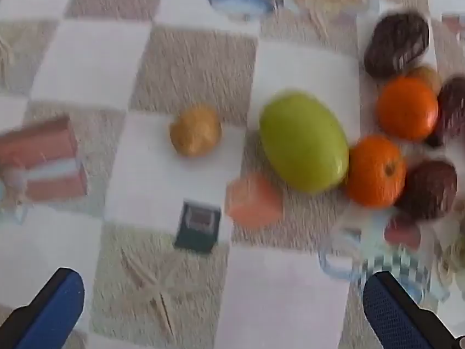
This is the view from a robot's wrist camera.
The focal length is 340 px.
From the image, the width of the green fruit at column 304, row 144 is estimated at 4 centimeters.
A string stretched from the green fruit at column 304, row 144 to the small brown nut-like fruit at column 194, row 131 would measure 5 centimeters.
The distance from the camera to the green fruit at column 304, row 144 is 15 centimeters.
